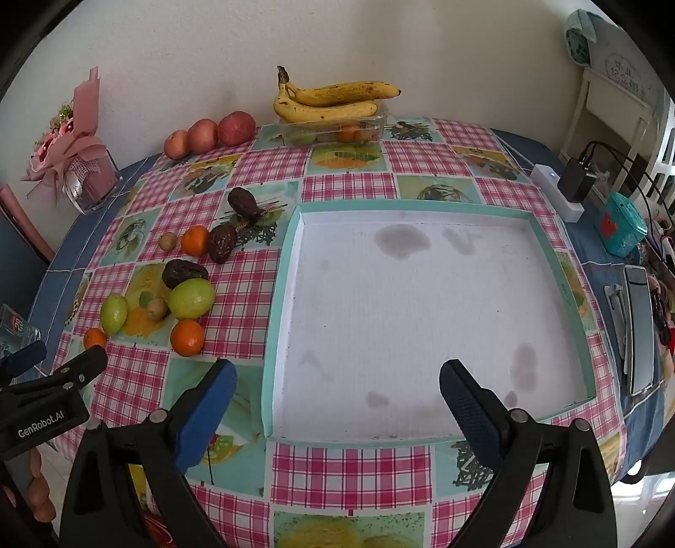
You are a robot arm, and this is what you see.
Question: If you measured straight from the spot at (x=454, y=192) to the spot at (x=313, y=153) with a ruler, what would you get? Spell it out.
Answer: Nine inches

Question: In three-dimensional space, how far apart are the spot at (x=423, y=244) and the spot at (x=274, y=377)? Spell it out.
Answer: Eight inches

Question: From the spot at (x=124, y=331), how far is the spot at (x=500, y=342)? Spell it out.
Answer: Sixteen inches

